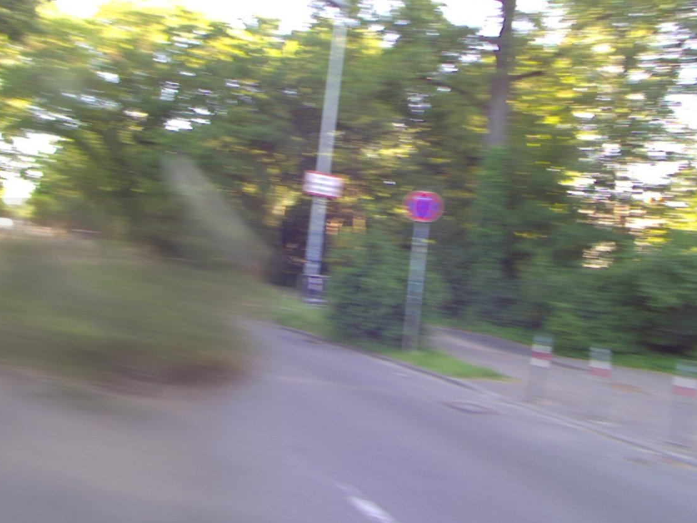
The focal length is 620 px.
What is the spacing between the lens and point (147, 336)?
10.9m

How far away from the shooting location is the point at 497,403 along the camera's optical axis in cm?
901

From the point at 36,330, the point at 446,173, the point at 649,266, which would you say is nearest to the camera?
the point at 36,330

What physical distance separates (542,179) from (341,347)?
31.7 feet

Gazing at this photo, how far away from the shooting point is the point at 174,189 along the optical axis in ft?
89.5

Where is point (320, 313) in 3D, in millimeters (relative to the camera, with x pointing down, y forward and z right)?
(1284, 15936, -723)

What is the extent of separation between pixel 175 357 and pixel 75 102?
30256 millimetres

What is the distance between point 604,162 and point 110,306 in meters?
15.9

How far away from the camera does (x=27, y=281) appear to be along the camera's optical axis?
19.2m

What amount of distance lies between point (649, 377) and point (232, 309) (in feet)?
37.6

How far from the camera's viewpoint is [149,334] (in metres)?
11.1

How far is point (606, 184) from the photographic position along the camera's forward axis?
18.8 m

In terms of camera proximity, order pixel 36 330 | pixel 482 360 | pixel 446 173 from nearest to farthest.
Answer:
pixel 36 330 → pixel 482 360 → pixel 446 173

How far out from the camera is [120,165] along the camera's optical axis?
3796 cm

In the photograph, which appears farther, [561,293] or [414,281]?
[561,293]

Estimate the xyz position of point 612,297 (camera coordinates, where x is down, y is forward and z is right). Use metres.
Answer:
(0.92, 16.42, 6.97)

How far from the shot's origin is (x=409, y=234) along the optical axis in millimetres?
24252

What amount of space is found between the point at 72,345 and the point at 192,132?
17.6 meters

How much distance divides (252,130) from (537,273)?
14398 mm

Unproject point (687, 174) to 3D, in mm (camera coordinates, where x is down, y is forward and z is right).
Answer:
(-2874, 21391, 11598)

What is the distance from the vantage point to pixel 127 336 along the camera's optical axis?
10.5m

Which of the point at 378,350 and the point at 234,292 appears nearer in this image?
the point at 378,350

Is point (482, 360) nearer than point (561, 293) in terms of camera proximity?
Yes
